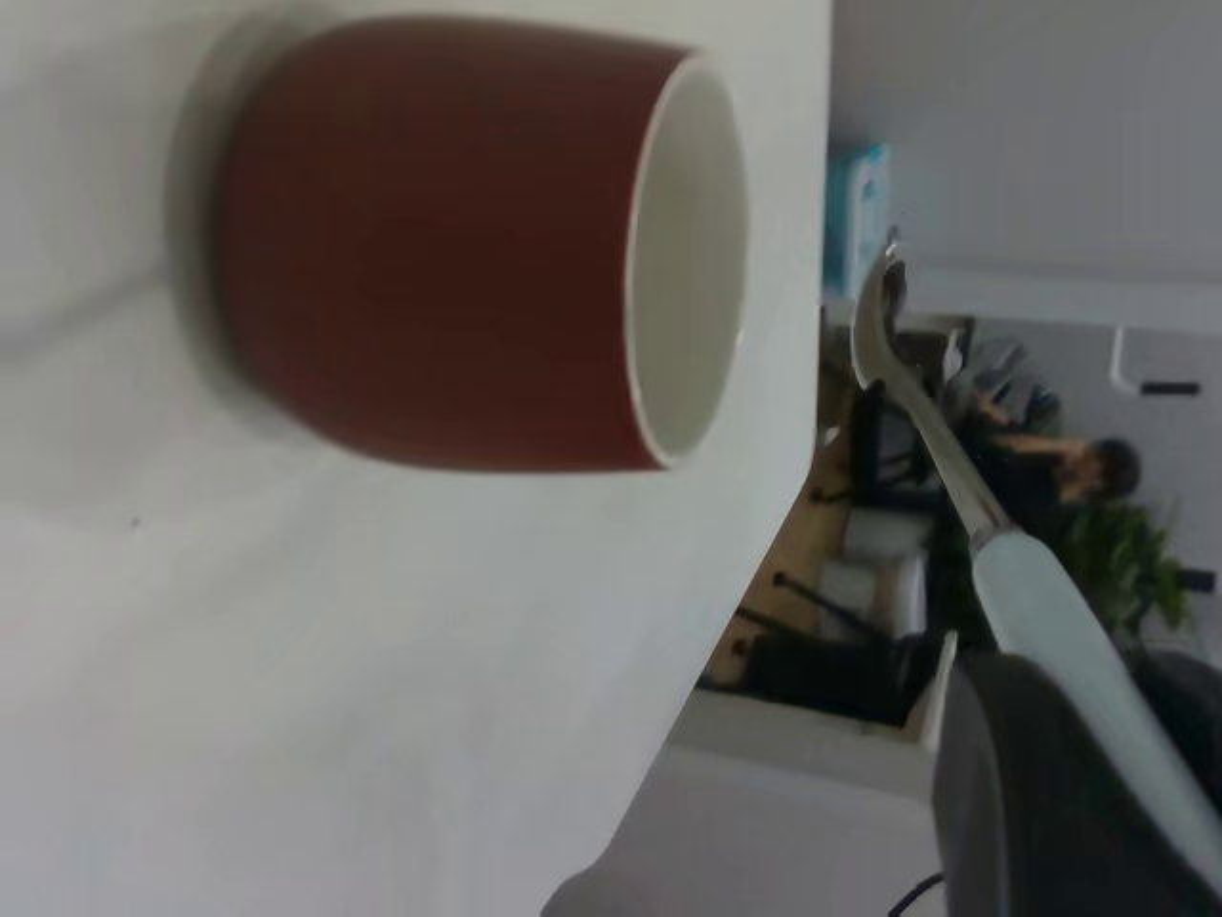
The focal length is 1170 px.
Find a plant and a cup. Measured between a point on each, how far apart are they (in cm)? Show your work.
Plant: at (1127, 556), depth ≈ 327.2 cm
Cup: at (438, 251), depth ≈ 19.9 cm
Gap in the image plane ≈ 145.3 cm
Depth gap = 327.2 - 19.9 = 307.3 cm
Straight-line distance = √(gap in the image plane² + depth gap²) = √(145.3² + 307.3²) = 339.9 cm
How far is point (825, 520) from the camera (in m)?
4.173
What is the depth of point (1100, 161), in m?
1.286
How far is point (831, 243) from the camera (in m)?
1.319
